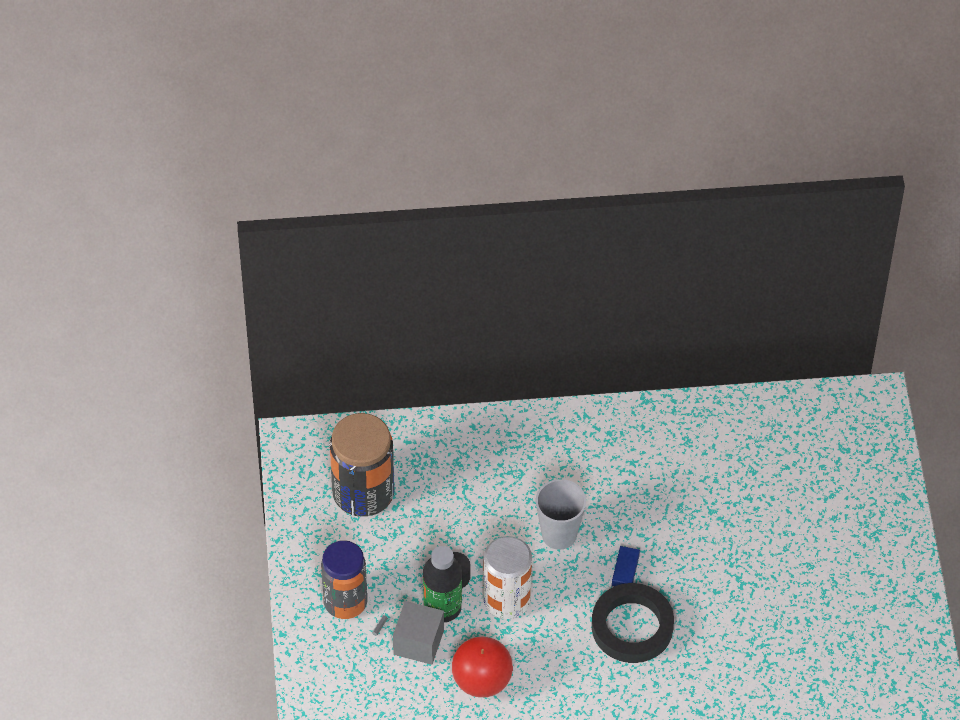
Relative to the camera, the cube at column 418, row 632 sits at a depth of 15.4 ft.
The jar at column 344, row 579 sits 15.3 ft from the camera.
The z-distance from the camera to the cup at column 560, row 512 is 15.8 ft.
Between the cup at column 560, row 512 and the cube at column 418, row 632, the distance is 1.0 ft.
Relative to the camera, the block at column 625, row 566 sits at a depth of 15.7 ft.
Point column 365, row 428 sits 15.6 ft from the camera.
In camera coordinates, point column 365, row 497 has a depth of 15.7 ft.
